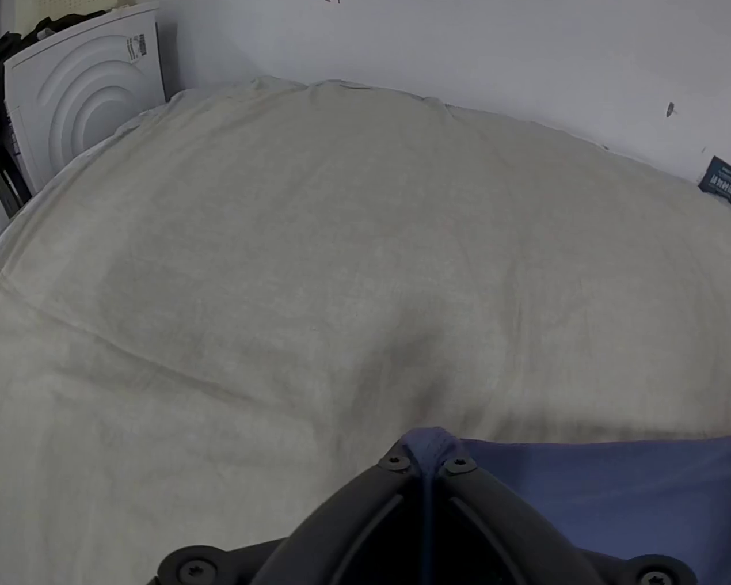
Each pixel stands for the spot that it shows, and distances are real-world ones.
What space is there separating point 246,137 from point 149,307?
369 mm

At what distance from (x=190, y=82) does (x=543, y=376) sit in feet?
4.56

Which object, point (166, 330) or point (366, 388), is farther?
point (166, 330)

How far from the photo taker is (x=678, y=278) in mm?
297

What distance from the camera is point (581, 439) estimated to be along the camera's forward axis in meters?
0.19

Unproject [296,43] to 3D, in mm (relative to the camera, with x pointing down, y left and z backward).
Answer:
(-730, 243, -791)

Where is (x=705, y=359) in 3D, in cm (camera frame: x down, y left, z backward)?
(7.5, -36.3, -21.5)

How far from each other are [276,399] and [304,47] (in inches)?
38.94

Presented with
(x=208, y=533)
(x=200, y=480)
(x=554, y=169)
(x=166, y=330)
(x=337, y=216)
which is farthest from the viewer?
(x=554, y=169)

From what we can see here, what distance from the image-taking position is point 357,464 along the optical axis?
188mm

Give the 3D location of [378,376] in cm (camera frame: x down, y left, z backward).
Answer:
(6.0, -0.8, -22.9)

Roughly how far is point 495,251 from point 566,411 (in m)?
0.18

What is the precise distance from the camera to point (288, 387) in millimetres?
224

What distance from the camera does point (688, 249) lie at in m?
0.34

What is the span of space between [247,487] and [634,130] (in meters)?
1.09

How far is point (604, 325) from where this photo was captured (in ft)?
0.83

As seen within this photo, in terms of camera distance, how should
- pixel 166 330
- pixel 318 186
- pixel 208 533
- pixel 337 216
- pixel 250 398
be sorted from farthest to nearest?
pixel 318 186 > pixel 337 216 > pixel 166 330 > pixel 250 398 > pixel 208 533

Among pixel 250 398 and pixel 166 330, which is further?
pixel 166 330

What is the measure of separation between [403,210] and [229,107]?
1.844 feet

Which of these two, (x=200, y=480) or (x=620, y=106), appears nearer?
(x=200, y=480)

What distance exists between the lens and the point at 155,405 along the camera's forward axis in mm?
211

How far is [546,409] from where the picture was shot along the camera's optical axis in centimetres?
20.4

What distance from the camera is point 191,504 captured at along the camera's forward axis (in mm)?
168
